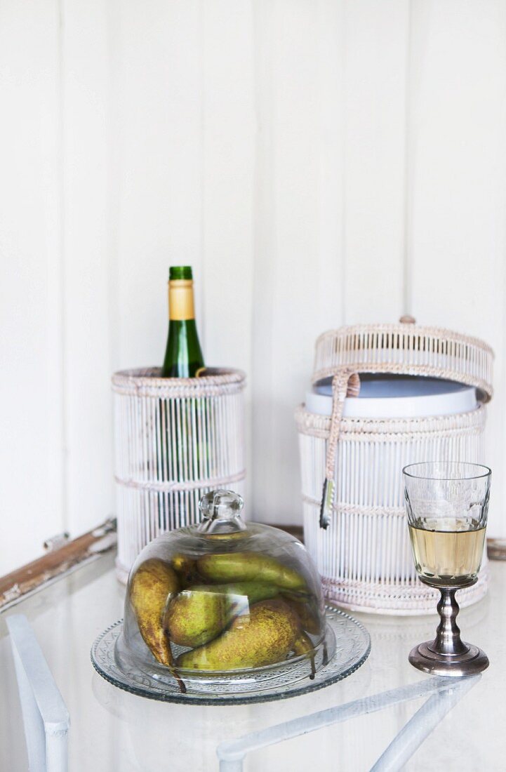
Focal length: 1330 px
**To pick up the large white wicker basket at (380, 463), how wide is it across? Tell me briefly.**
That'd be about 166 millimetres.

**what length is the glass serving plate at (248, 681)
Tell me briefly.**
About 206 millimetres, I think.

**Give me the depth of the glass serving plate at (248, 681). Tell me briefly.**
That's 1042 millimetres.

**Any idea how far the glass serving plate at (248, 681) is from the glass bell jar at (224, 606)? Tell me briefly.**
The distance is about 61 millimetres.

